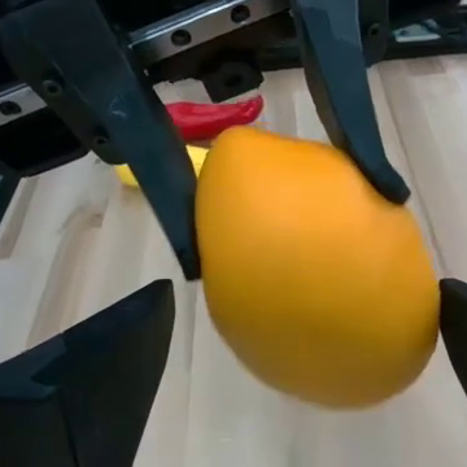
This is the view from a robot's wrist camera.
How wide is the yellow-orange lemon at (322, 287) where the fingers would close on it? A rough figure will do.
roughly 5 centimetres
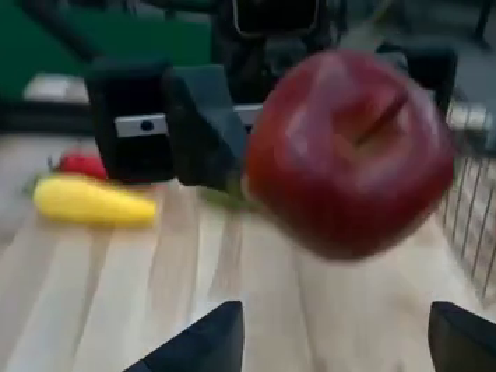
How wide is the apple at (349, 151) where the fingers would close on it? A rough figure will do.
roughly 6 centimetres
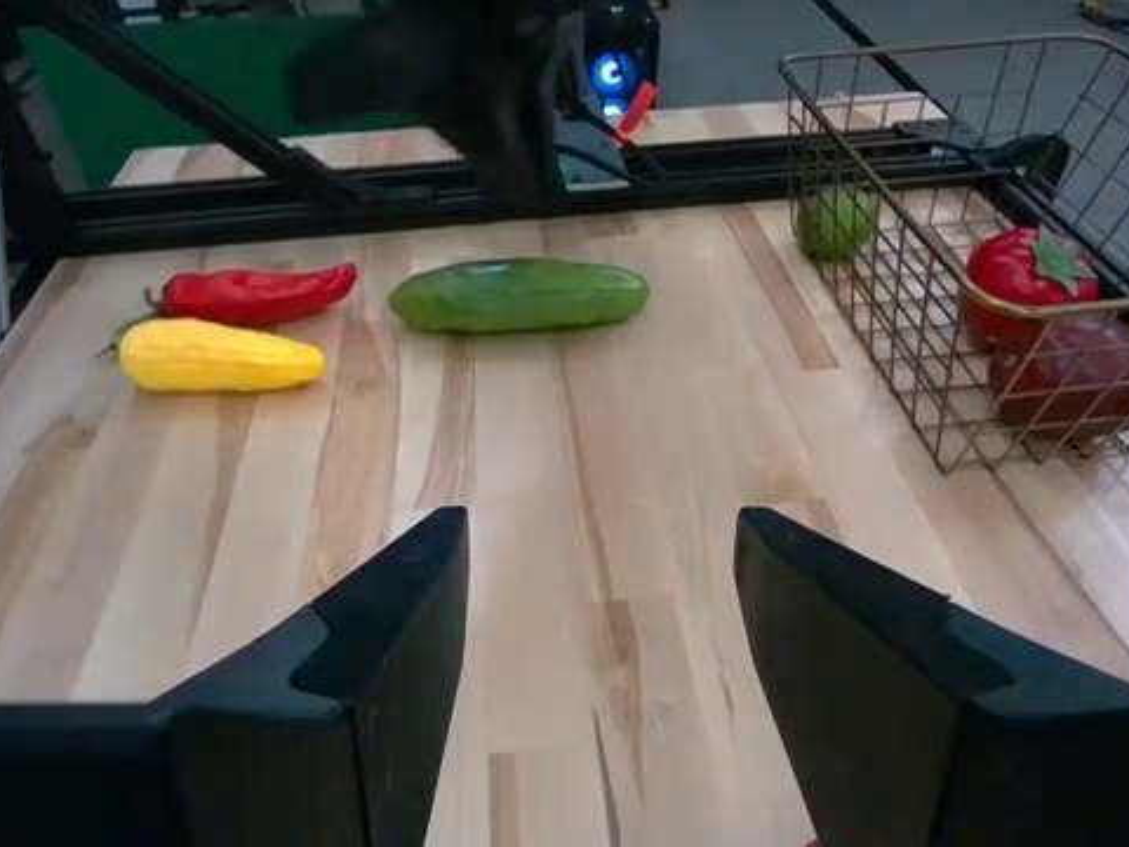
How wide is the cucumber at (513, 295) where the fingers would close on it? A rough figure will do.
roughly 4 centimetres
